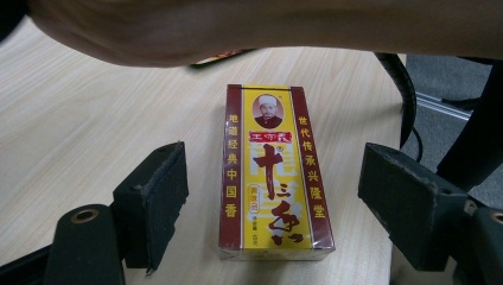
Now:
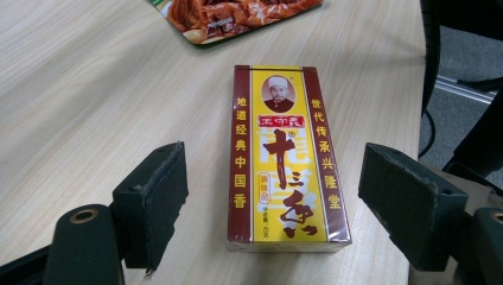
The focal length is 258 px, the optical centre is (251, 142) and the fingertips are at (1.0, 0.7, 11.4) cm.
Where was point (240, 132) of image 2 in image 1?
[231, 146]
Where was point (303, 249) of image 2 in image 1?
[290, 257]
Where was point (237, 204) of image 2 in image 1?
[229, 214]
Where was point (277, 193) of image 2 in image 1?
[266, 203]
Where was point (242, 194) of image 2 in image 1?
[233, 204]
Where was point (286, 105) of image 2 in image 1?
[275, 121]
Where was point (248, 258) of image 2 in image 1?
[238, 266]
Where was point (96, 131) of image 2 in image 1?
[94, 144]
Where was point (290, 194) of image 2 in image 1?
[278, 204]
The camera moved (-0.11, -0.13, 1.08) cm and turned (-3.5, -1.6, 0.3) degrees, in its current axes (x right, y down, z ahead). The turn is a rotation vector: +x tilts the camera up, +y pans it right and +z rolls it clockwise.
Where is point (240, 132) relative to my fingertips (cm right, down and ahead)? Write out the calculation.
Same point in image 1: (231, 146)
Lens distortion: small
Without the rotation = (231, 146) rotated by (3.5, 1.6, -0.3) degrees = (238, 130)
Disparity in x = 238 - 240 = -2 px, too small to triangulate
Depth by eye ≈ 14.9 cm
Right of the camera = (x - centre x) · depth / focal length = (240 - 251) · 14.9 / 258 = -0.6 cm
Down from the camera = (y - centre y) · depth / focal length = (132 - 142) · 14.9 / 258 = -0.6 cm
Offset = (right, down, depth) - fingertips = (-0.6, -0.6, 14.9) - (1.0, 0.7, 11.4) = (-1.6, -1.3, 3.5) cm
If I closed now, would that point be between the fingertips? no
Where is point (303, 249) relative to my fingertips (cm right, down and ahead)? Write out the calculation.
Same point in image 1: (290, 257)
Lens distortion: small
Without the rotation = (290, 257) rotated by (3.5, 1.6, -0.3) degrees = (297, 239)
Disparity in y = 239 - 249 = -10 px
Pixels from centre = 239 - 142 = 97 px
Depth = (focal length · move down - pixels from centre · move ahead) / disparity = (258 · (-0.13) - 97 · 1.08) / (-10) = (-33.54 - 104.76) / (-10) = -138.3 / (-10) = 13.8 cm
Right of the camera = (x - centre x) · depth / focal length = (303 - 251) · 13.8 / 258 = 2.8 cm
Down from the camera = (y - centre y) · depth / focal length = (249 - 142) · 13.8 / 258 = 5.7 cm
Offset = (right, down, depth) - fingertips = (2.8, 5.7, 13.8) - (1.0, 0.7, 11.4) = (1.8, 5.0, 2.4) cm
If I closed now, would that point be between the fingertips? no
